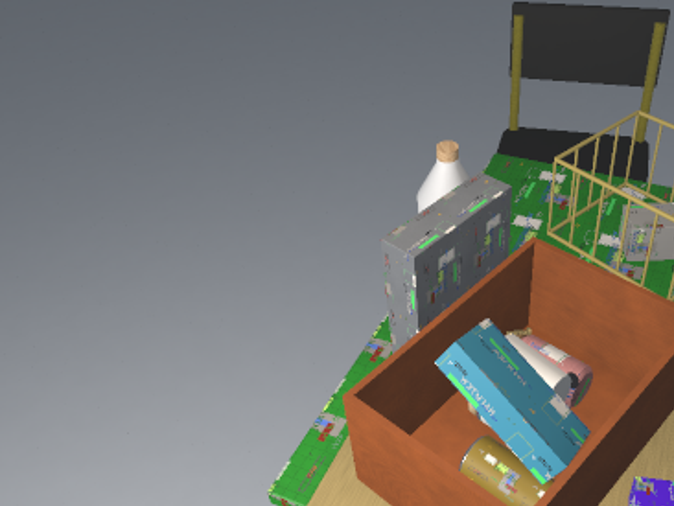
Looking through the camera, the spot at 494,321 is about forty-one inches away.
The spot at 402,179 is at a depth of one hundred sixteen inches.
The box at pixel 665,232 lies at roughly forty-six inches from the camera.
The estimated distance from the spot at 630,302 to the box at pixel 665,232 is twelve inches.
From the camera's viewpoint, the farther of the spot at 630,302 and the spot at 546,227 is the spot at 546,227.
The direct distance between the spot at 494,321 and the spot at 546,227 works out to fourteen inches.
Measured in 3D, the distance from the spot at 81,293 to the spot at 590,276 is eighty inches.
